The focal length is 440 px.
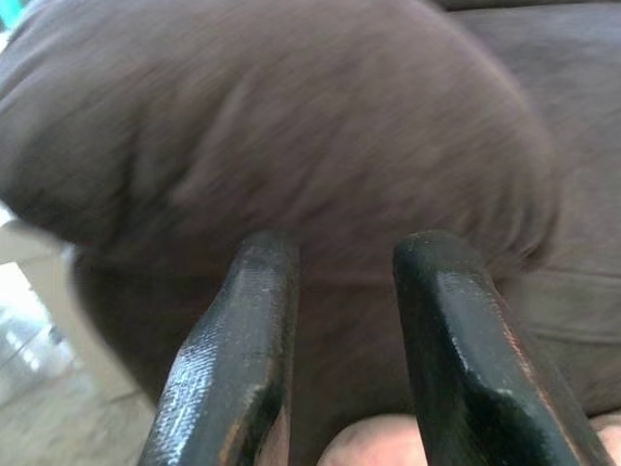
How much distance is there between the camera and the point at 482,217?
0.545 feet

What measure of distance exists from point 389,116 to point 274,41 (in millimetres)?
44

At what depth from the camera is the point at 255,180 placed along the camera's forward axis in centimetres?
13.8

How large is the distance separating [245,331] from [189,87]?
0.302ft

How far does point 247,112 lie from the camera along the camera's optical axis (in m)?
0.132

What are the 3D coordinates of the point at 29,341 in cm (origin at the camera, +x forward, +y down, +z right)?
(75.9, 18.8, -48.6)

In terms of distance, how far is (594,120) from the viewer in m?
0.325

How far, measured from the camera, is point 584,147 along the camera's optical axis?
0.307 m

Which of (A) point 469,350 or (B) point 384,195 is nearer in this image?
(A) point 469,350

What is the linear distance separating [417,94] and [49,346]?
808 millimetres

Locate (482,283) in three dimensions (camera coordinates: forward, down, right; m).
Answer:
(0.071, 0.008, 0.028)

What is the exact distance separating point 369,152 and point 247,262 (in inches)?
3.04

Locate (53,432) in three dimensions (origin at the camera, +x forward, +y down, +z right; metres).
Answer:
(0.634, 0.287, -0.369)

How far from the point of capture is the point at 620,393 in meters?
0.312

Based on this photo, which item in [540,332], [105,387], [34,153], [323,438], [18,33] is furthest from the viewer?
[105,387]

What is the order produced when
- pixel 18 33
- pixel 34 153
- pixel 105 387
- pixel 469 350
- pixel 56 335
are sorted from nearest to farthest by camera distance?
pixel 469 350
pixel 34 153
pixel 18 33
pixel 105 387
pixel 56 335

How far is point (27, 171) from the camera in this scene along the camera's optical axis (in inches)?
5.19

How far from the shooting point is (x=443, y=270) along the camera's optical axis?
0.075m

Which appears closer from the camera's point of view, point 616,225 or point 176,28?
point 176,28

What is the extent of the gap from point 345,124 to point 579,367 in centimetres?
25.1

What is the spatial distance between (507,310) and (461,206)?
0.100 meters

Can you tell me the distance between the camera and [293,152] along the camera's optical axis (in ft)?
0.449

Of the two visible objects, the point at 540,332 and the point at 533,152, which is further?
the point at 540,332
